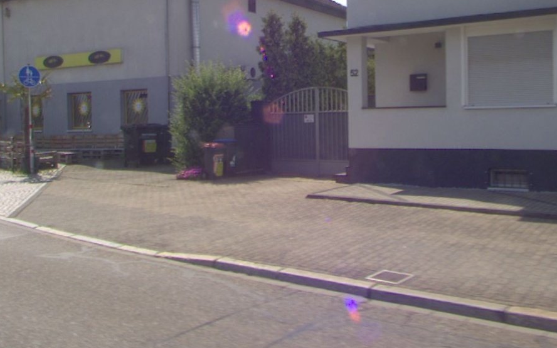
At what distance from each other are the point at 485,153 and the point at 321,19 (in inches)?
805

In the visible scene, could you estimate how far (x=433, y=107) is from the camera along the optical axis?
13.8 metres

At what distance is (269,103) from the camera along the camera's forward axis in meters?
17.0

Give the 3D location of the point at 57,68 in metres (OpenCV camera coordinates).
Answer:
(-9.10, -4.21, 25.29)

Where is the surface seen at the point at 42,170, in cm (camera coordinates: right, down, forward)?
(-675, -11, 1784)

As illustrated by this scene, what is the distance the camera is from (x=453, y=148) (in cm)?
1218

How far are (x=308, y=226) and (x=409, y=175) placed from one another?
14.6ft

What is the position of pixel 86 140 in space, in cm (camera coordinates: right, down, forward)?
(-744, -126, 2405)

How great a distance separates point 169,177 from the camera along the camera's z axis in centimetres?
1637

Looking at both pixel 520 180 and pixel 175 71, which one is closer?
pixel 520 180

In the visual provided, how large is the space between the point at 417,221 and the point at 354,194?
2457 millimetres

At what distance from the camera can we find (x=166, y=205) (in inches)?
455

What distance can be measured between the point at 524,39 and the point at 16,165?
589 inches

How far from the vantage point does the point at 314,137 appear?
1617 centimetres

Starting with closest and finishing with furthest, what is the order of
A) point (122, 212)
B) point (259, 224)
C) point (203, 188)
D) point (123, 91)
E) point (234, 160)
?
1. point (259, 224)
2. point (122, 212)
3. point (203, 188)
4. point (234, 160)
5. point (123, 91)

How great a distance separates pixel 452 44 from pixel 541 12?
1861 millimetres

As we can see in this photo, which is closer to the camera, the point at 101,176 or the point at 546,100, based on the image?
the point at 546,100

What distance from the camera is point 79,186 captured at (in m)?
14.7

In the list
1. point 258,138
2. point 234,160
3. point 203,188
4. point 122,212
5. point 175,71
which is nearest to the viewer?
point 122,212

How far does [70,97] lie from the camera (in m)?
25.2

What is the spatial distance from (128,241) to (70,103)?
18105 millimetres

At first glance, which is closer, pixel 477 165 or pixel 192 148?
pixel 477 165

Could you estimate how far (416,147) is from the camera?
41.4ft
